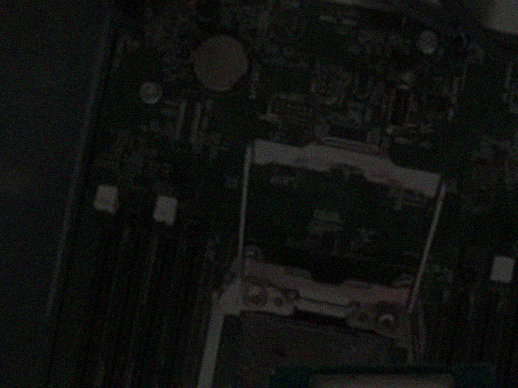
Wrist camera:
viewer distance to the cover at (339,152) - 23.6 cm
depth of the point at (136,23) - 27.9 cm
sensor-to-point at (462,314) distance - 27.3 cm
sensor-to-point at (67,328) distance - 29.3 cm
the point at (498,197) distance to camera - 27.8 cm
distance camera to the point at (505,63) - 27.9 cm
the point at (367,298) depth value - 27.2 cm
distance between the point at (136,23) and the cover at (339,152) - 9.1 cm
